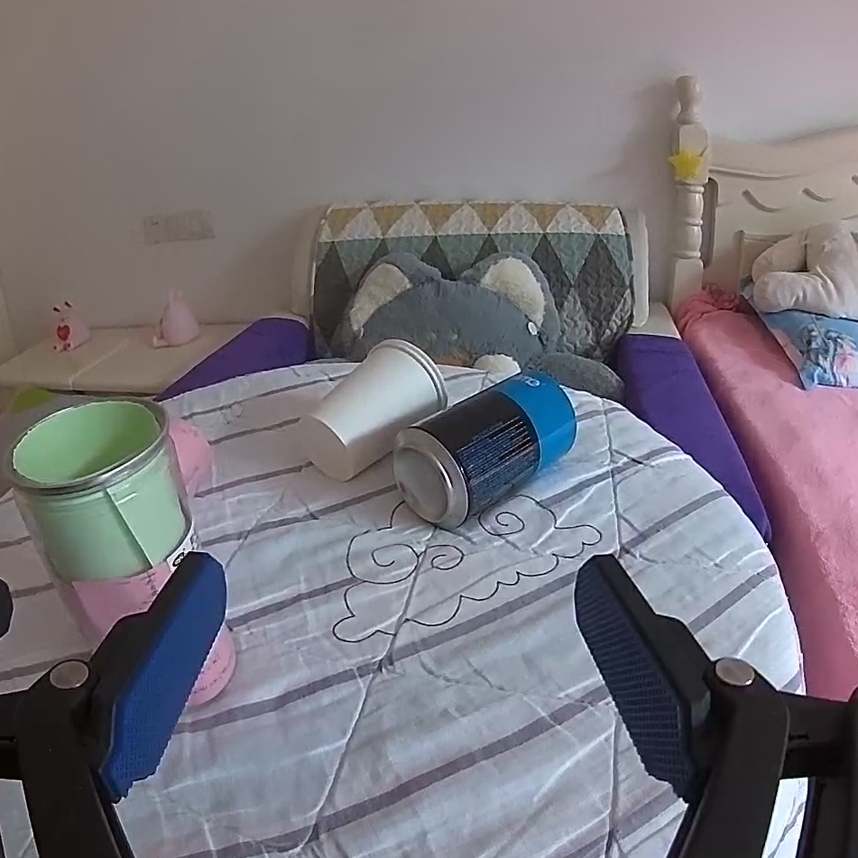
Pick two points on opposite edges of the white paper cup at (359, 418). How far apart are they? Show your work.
Actual size ≈ 10.9 cm
Edge pixels: (310, 459), (431, 360)
Size in the image = √((431 - 310)² + (459 - 360)²) = 156 px
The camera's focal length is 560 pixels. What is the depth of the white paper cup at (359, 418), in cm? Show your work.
Distance from the camera = focal length · actual size / size in the image = 560 · 10.9 / 156 = 39.1 cm
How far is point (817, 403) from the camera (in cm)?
68.8
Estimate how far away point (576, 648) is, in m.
0.233
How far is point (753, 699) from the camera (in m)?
0.063
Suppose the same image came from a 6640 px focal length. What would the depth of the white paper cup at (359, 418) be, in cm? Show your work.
Distance from the camera = focal length · actual size / size in the image = 6640 · 10.9 / 156 = 463.9 cm
